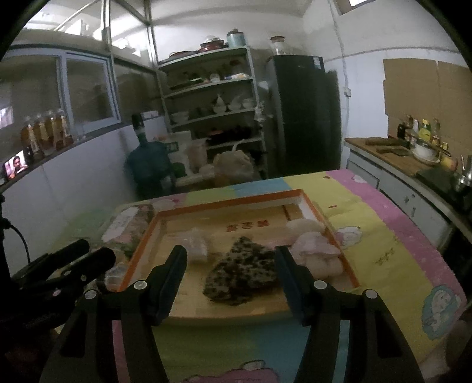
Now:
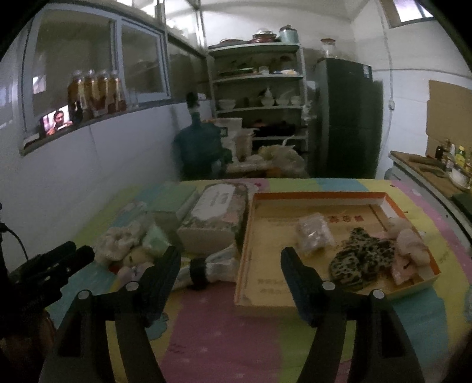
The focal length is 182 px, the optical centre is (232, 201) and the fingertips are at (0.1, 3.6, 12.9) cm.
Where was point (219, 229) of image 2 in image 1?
[113, 248]
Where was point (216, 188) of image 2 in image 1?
[125, 212]
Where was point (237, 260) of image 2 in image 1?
[124, 273]
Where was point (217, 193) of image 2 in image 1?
[123, 216]
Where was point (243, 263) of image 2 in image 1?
[127, 276]
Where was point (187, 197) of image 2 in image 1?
[102, 223]
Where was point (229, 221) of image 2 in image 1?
[120, 242]
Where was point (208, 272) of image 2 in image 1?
[106, 284]
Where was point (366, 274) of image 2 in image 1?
[237, 289]
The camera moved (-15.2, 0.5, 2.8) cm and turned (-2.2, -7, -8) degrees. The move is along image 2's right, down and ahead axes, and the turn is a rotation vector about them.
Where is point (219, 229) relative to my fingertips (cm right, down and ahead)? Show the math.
Match in image 1: (113, 248)
Lens distortion: too large to triangulate
Depth by eye ≈ 23.7 cm
Right of the camera = (x − centre x) × depth ÷ focal length = (219 − 232) × 23.7 ÷ 182 = -1.7 cm
Down from the camera = (y − centre y) × depth ÷ focal length = (229 − 201) × 23.7 ÷ 182 = 3.6 cm
Offset = (right, down, depth) − fingertips = (-1.7, 3.6, 23.7) − (0.1, 3.6, 12.9) = (-1.8, 0.0, 10.8) cm
Would closing now pinch that exact spot? no
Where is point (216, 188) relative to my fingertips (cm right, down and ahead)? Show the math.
Match in image 1: (125, 212)
Lens distortion: too large to triangulate
Depth by eye ≈ 32.7 cm
Right of the camera ≈ -2.8 cm
Down from the camera ≈ -2.2 cm
Offset = (right, down, depth) − fingertips = (-2.8, -2.2, 32.7) − (0.1, 3.6, 12.9) = (-2.9, -5.8, 19.8) cm
Would closing now pinch that exact spot? no
